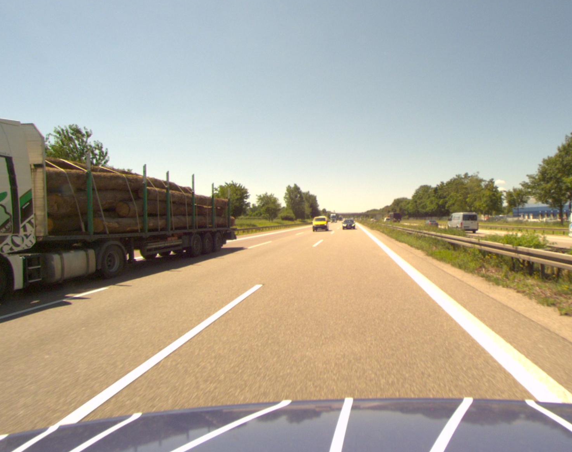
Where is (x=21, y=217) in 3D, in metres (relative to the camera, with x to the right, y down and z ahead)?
(-5.44, -0.18, 8.67)

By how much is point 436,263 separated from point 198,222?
10.9 meters

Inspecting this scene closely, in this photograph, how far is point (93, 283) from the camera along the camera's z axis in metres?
11.5

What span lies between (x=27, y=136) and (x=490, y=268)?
40.4 feet

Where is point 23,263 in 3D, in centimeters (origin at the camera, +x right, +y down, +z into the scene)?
(-541, 80, 868)

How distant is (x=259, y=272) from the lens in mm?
11688

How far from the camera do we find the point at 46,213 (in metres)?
9.39

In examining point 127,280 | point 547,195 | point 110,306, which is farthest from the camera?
point 547,195

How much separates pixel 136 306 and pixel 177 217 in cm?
859

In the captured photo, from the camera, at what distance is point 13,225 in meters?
8.49

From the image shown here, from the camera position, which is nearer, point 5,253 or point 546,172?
point 5,253

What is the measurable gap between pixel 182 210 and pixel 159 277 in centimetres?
492

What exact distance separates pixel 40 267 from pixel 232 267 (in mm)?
5506

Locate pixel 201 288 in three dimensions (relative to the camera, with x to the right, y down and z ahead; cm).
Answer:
(-197, 157, 943)

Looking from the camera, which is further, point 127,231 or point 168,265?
point 168,265

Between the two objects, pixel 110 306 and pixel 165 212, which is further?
pixel 165 212

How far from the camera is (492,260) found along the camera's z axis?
9.77m

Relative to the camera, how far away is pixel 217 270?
1296 cm

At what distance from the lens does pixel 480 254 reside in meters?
10.6

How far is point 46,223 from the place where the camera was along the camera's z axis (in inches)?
368

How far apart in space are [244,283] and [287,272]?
1.82 m

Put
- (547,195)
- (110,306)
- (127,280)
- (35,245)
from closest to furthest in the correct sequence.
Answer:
1. (110,306)
2. (35,245)
3. (127,280)
4. (547,195)

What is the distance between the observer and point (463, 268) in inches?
374
